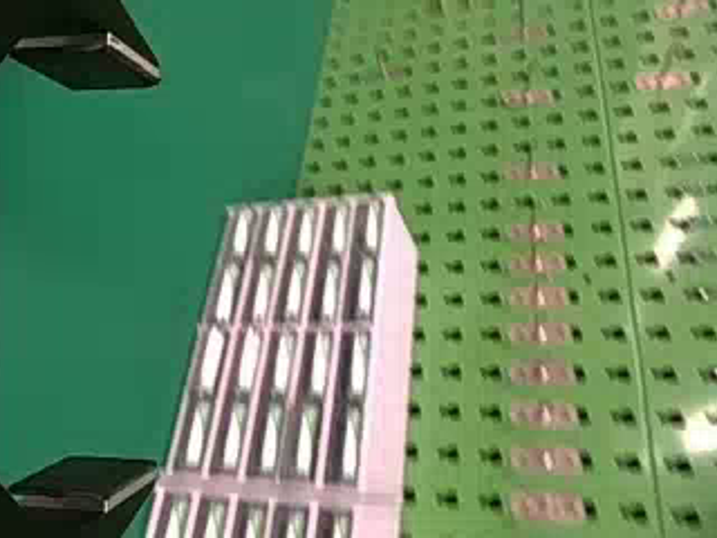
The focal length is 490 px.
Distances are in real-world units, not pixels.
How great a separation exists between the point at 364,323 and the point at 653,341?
346mm

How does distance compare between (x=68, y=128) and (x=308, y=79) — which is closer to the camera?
(x=68, y=128)

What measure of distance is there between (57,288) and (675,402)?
0.63 m

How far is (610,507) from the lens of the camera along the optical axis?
49.2 cm

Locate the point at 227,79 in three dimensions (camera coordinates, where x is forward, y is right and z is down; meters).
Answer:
(0.651, -0.171, -0.249)

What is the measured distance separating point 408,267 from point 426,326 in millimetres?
82

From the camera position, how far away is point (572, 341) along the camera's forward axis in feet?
1.89

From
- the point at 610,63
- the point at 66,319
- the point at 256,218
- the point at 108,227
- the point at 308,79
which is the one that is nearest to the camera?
the point at 66,319

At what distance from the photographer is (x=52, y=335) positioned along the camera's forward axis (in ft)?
1.35

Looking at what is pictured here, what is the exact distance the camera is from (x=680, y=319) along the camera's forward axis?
0.55 metres

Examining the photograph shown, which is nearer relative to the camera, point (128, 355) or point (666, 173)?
point (128, 355)

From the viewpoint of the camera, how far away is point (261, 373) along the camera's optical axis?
20.69 inches

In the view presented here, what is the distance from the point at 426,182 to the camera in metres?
0.76

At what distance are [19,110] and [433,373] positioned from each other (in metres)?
0.50

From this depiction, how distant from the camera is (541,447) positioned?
21.22 inches

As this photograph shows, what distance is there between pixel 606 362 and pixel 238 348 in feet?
1.41

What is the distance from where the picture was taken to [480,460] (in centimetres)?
55.5

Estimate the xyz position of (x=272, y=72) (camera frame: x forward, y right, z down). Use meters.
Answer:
(0.761, -0.132, -0.303)

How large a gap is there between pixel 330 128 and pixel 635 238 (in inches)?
20.75

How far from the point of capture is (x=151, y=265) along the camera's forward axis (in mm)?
517

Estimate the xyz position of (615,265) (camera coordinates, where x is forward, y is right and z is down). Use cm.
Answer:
(60.7, 33.6, -0.4)

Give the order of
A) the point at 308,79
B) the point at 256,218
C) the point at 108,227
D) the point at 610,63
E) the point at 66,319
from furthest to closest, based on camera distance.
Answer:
the point at 308,79, the point at 610,63, the point at 256,218, the point at 108,227, the point at 66,319

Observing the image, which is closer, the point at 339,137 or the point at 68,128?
the point at 68,128
